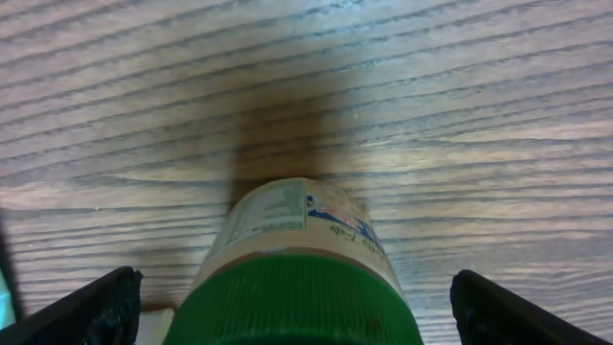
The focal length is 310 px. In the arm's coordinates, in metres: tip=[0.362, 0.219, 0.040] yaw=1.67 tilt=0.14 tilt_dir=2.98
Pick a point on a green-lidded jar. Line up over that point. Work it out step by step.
Green-lidded jar: at (297, 286)
Where the gripper would land: (300, 219)
Gap right in the picture ≈ -0.002 m
Gap up in the picture ≈ 0.020 m, after correcting for the viewing angle (in raw pixels, the point is below the landing spot)
Picture right, in the arm's axes = (cos(yaw), sin(yaw)) = (cos(1.67), sin(1.67)) = (-0.099, 0.995)
Picture up, in the arm's axes = (-sin(yaw), cos(yaw)) = (-0.995, -0.099)
Move = gap right · picture right + gap up · picture up = -0.002 · (-0.099, 0.995) + 0.020 · (-0.995, -0.099) = (-0.020, -0.004) m
Target = tip + move = (0.362, 0.219) + (-0.020, -0.004) = (0.342, 0.215) m
Length of the move = √((-0.020)² + (-0.004)²) = 0.02040 m
Lined up before the move (within 0.02 m)? 0.02040 ≥ 0.02, so no
